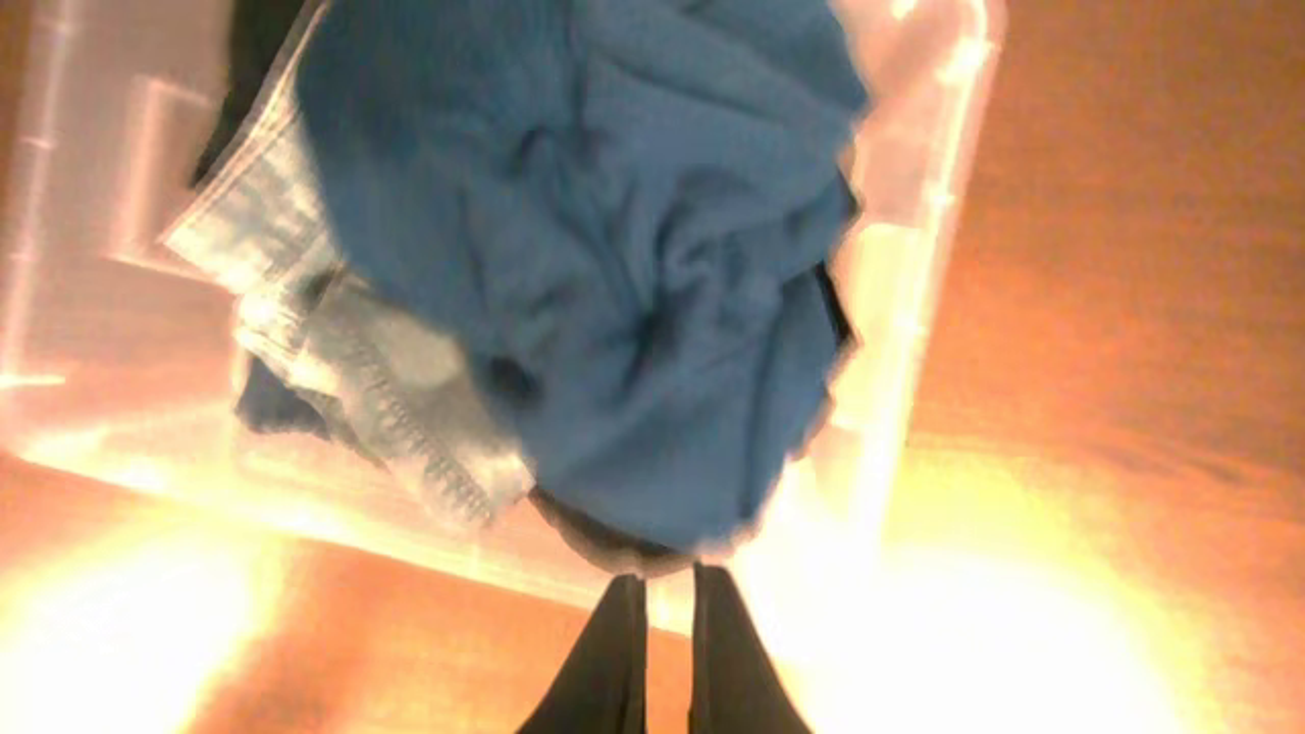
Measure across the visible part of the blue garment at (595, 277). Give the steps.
True span ≈ 20.2 cm
Opposite edges: (366, 277), (824, 277)
Span in pixels = 824 - 366 = 458 px
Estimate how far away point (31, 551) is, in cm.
44.5
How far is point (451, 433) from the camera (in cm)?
28.7
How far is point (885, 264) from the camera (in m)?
0.27
